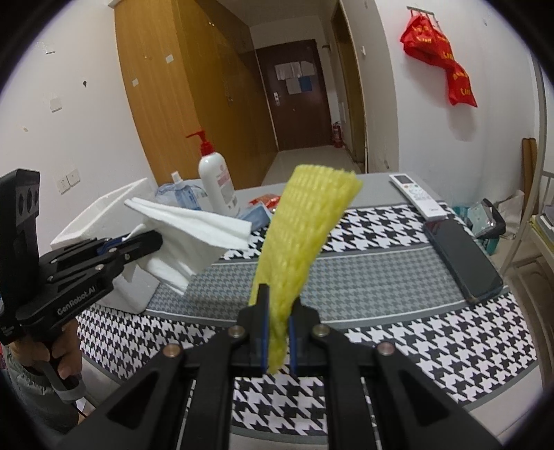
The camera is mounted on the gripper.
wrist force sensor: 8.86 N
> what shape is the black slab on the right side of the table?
rectangular with rounded corners
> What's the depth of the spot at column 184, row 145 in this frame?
136.4cm
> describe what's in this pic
A black gripper on the left holds a white cloth or tissue over a table with a black and white patterned mat, with a yellow cloth hanging in the center and a room with a dark door behind.
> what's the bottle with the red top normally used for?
dispensing liquid by pump
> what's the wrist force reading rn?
8.86 N
